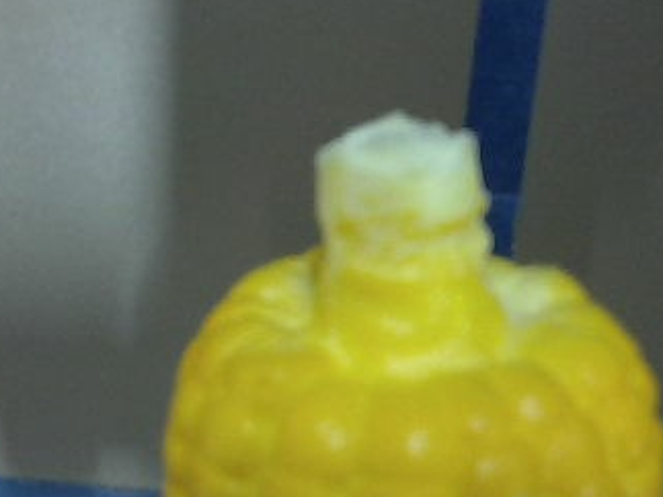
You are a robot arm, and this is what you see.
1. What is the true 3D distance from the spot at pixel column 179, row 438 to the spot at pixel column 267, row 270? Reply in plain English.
About 2.4 centimeters apart.
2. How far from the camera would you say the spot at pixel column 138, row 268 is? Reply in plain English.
Approximately 15.3 centimeters.
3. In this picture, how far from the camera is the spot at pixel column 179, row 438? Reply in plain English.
That's 11.0 centimeters.
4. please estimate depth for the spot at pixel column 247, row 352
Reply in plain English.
The camera is 11.0 centimeters from the spot at pixel column 247, row 352.
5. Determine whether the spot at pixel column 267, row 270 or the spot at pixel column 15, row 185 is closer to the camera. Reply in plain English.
The closer one is the spot at pixel column 267, row 270.
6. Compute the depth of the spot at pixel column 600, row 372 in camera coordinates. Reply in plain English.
10.9 centimeters from the camera.
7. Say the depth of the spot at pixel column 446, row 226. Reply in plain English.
11.2 centimeters or so.
